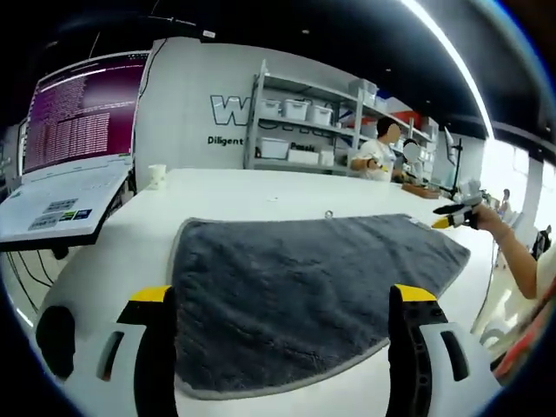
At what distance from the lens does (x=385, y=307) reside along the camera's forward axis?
19.0 cm

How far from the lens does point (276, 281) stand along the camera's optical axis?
223mm

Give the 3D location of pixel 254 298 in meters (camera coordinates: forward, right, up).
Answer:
(0.194, -0.032, -0.104)

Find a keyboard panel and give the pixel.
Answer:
(61,203)

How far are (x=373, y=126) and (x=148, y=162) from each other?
3.622 metres

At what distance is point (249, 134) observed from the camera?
248.7 centimetres

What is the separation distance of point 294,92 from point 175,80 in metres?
1.858

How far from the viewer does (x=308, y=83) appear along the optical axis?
203.1cm

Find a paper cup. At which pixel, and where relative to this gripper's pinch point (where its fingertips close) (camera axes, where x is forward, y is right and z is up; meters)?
(155,176), offset (0.409, -0.441, 0.162)

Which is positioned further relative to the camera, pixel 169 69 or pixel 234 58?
pixel 234 58

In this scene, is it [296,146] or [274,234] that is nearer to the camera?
[274,234]

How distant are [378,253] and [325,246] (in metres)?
0.110

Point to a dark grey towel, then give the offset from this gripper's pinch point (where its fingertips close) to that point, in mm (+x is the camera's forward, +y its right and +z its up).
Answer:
(303, 279), offset (109, 32, -44)

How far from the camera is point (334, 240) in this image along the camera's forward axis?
356 millimetres

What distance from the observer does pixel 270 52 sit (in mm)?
2168

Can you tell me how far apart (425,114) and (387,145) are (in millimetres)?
4036

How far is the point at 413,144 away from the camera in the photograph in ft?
5.298

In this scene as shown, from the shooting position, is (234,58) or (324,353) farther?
(234,58)

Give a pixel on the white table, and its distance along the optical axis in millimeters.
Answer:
(234, 195), 584 millimeters

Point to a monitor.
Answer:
[83,113]

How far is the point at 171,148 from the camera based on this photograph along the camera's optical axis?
2.175 metres

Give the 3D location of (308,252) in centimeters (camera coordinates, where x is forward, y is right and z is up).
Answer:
(30.1, 4.5, -7.3)
